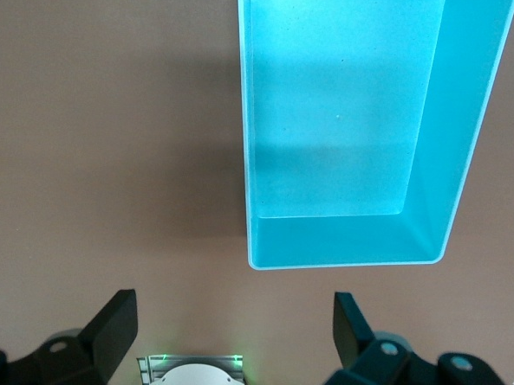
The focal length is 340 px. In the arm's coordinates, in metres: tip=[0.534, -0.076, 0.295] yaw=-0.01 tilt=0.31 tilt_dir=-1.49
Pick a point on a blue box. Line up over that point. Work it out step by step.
Blue box: pixel (465, 151)
Going straight down, the gripper lands at: (242, 130)
Error right in the image ~ 0.238 m
Error up in the image ~ 0.000 m
Image right, in the arm's axes = (cos(yaw), sin(yaw)) = (cos(-0.01), sin(-0.01)) = (1.000, -0.010)
Image up, in the arm's axes = (-sin(yaw), cos(yaw)) = (0.010, 1.000)
Move = error right * image right + error up * image up = 0.238 * (1.000, -0.010) + 0.000 * (0.010, 1.000) = (0.238, -0.002) m
Target = tip + move = (0.534, -0.076) + (0.238, -0.002) = (0.772, -0.078) m
Length of the move = sqrt(0.238**2 + (-0.002)**2) = 0.238 m
Lined up to begin with (within 0.02 m)? 0.238 >= 0.02, so no
